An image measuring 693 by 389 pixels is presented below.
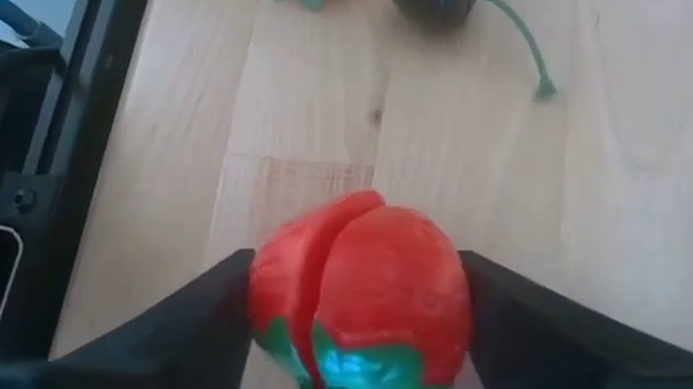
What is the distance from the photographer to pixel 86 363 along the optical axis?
5.2cm

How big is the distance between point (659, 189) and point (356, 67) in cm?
7.7

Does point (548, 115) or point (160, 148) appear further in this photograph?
point (160, 148)

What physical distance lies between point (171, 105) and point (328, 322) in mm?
93

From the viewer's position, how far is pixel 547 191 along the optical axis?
105 millimetres

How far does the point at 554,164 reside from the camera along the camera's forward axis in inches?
4.18

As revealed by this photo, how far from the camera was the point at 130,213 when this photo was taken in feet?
0.424

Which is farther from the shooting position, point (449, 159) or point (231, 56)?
point (231, 56)

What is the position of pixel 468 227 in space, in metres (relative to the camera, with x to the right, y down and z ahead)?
(0.029, 0.008, 0.107)

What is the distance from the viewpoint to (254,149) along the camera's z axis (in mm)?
125

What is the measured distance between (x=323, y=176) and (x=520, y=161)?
0.159 feet

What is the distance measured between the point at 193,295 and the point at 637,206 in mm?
95

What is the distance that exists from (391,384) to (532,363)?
0.077ft

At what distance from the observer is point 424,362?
7.4 cm

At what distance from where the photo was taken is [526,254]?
10.3 cm

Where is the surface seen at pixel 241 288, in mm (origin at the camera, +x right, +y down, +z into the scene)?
(-20, 18, 85)

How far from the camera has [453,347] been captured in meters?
0.078

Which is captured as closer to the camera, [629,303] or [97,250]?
[629,303]

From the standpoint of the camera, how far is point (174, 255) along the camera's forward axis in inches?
4.84

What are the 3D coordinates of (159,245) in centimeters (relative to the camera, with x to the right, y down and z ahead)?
(-5.4, 1.4, 12.5)

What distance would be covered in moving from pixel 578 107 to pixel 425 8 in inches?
1.78
